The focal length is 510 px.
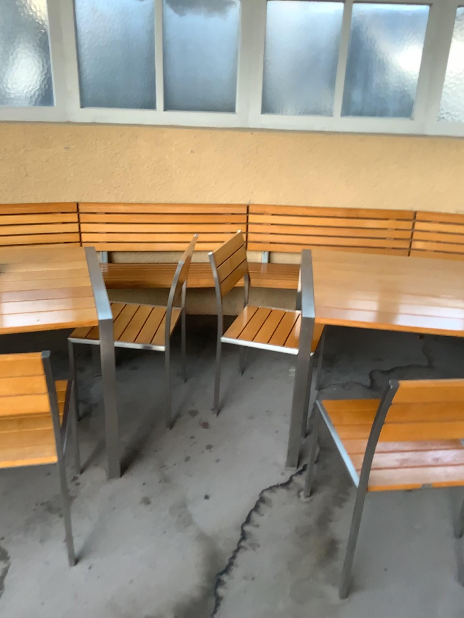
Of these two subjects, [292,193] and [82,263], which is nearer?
[82,263]

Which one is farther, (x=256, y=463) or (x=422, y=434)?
(x=256, y=463)

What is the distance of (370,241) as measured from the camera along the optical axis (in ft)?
11.1

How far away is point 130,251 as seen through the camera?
304 centimetres

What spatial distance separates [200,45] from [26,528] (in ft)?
9.23

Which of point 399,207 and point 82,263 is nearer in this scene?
point 82,263

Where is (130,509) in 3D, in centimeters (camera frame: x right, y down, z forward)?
(-39, 80, 198)

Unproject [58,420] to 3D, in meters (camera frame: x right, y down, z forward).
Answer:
(-0.64, 0.43, 1.88)

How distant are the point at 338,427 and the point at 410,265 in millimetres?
1110

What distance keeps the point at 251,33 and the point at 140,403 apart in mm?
2327

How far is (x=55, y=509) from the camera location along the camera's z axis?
1.96 metres

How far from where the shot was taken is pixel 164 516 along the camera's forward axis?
196cm

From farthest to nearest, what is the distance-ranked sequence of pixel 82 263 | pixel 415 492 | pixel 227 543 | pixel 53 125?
pixel 53 125, pixel 82 263, pixel 415 492, pixel 227 543

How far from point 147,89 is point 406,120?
1675 millimetres

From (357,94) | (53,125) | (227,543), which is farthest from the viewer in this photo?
(357,94)

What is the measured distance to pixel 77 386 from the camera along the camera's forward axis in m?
2.74

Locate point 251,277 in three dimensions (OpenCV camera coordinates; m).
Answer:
(0.13, -0.16, 3.31)

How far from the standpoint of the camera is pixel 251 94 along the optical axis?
129 inches

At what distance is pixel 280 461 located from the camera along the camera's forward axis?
228cm

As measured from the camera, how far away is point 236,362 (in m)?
3.01

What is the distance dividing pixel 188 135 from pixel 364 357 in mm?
1794

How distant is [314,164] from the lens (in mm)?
3318

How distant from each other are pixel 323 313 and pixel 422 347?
1.45 metres
